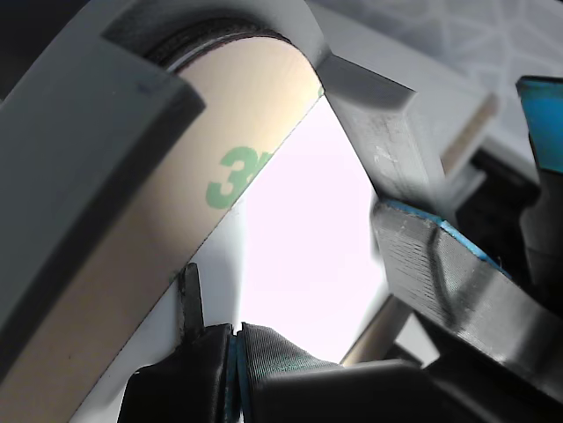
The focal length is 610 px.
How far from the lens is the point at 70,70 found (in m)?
0.076

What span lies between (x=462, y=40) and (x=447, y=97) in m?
0.488

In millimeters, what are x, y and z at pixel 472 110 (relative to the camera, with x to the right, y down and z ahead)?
(581, -367, 1836)

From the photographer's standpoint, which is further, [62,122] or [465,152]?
[465,152]

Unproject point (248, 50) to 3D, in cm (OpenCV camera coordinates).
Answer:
(-0.7, -2.8, 9.3)

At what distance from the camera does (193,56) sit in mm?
86

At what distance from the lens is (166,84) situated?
6.8cm

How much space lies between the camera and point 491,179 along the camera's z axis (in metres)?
2.159

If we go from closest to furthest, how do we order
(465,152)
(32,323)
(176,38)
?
1. (32,323)
2. (176,38)
3. (465,152)

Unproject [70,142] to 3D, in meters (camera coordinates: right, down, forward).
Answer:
(-0.027, -0.010, 0.070)

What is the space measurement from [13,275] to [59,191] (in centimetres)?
1.2

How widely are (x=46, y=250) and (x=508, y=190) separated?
7.392 feet

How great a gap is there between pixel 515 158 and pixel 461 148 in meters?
0.449

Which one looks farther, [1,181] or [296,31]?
[296,31]

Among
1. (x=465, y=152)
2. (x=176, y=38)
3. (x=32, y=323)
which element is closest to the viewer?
(x=32, y=323)

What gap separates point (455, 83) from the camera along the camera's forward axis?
1.892 meters

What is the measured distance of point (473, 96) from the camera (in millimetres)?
1863

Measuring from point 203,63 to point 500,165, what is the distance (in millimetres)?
2203

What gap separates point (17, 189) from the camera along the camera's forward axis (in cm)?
7.1

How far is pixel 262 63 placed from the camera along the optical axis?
0.097 m

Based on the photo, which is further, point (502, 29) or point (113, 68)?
point (502, 29)

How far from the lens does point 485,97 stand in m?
1.860
